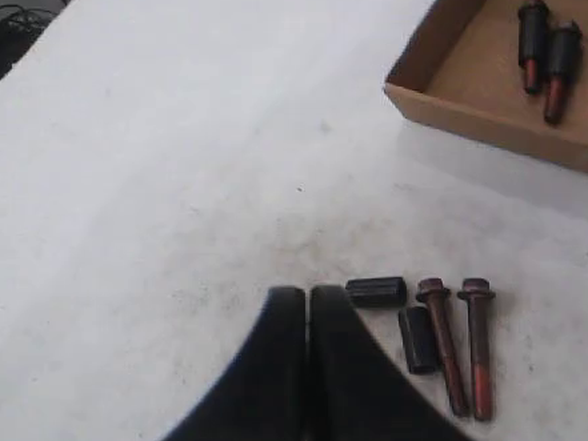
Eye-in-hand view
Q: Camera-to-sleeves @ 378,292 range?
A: 39.6cm
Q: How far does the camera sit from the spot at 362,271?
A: 42.5cm
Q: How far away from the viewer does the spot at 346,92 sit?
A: 50.5cm
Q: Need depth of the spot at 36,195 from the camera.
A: 63.2cm
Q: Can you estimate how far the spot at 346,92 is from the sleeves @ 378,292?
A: 17.9cm
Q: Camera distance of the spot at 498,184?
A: 40.8cm
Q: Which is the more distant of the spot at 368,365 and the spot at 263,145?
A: The spot at 263,145
